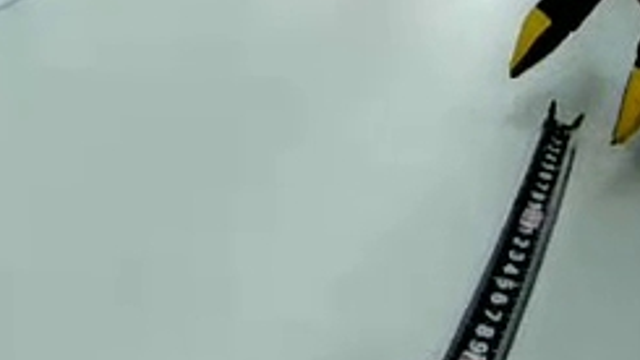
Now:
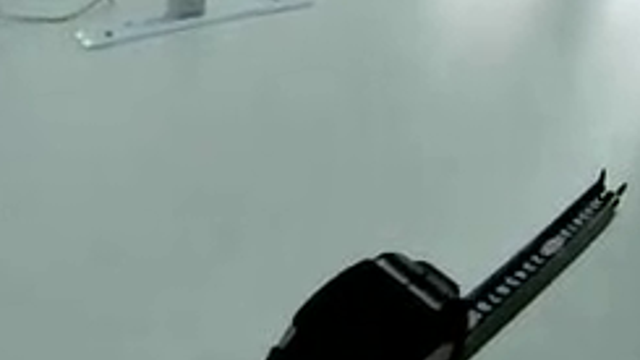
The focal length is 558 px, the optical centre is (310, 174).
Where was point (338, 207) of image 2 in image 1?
[250, 226]
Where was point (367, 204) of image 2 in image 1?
[286, 212]
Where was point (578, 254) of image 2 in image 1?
[556, 216]
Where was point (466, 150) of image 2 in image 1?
[378, 101]
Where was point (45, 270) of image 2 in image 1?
out of view
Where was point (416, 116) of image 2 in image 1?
[305, 67]
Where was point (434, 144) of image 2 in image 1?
[339, 102]
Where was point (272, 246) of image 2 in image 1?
[185, 312]
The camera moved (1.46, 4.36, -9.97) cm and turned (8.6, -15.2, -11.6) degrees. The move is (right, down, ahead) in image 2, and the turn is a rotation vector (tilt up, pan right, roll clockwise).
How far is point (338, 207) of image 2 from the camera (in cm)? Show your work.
Match in image 1: (250, 226)
Lens distortion: small
Corrected for the turn = (250, 226) rotated by (-8.6, 15.2, 11.6) degrees = (380, 314)
Parallax in y = 314 - 207 = 107 px
Pixels from centre = 314 - 174 = 140 px
Depth = (focal length × move down - pixels from centre × move ahead) / parallax = (558 × 4.36 - 140 × (-9.97)) / 107 = (2432.88 - (-1395.8)) / 107 = 3828.68 / 107 = 35.8 cm
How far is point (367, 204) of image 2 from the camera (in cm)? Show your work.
Match in image 1: (286, 212)
Lens distortion: small
Corrected for the turn = (286, 212) rotated by (-8.6, 15.2, 11.6) degrees = (420, 309)
Parallax in y = 309 - 204 = 105 px
Pixels from centre = 309 - 174 = 135 px
Depth = (focal length × move down - pixels from centre × move ahead) / parallax = (558 × 4.36 - 135 × (-9.97)) / 105 = (2432.88 - (-1345.95)) / 105 = 3778.83 / 105 = 36.0 cm
